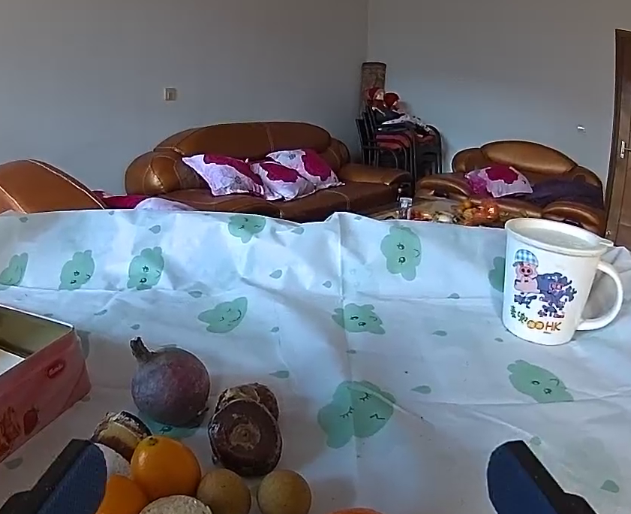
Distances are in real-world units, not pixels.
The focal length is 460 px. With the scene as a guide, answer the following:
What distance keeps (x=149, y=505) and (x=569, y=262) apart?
0.352 metres

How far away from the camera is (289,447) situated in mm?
247

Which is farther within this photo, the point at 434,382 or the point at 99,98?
the point at 99,98

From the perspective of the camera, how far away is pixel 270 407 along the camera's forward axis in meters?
0.261

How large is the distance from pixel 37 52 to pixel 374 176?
2.637 metres

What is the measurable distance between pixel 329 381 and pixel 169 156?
266.4 centimetres

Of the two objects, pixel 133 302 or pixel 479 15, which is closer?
pixel 133 302

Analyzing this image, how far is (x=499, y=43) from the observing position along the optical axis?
3877 mm

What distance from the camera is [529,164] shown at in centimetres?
359.6

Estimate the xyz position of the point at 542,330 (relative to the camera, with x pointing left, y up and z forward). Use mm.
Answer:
(-203, -60, 373)

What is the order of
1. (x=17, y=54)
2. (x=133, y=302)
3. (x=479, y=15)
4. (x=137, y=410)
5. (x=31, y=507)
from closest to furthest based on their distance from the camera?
(x=31, y=507) < (x=137, y=410) < (x=133, y=302) < (x=17, y=54) < (x=479, y=15)

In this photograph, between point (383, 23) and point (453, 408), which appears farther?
point (383, 23)

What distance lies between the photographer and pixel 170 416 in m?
0.249

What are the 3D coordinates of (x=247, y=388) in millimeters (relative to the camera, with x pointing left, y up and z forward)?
(41, -79, 268)

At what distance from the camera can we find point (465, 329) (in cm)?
40.4

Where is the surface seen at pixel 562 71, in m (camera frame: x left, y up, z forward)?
(-2.278, 1.780, 3.596)

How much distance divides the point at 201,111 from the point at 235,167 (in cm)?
76.2

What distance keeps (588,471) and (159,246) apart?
473mm

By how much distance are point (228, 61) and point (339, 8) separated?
165.6 cm

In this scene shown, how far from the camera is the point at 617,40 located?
3.201 metres

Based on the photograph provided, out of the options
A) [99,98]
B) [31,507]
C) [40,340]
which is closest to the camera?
[31,507]

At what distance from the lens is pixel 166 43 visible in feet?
9.206

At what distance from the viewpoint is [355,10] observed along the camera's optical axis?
4406 millimetres
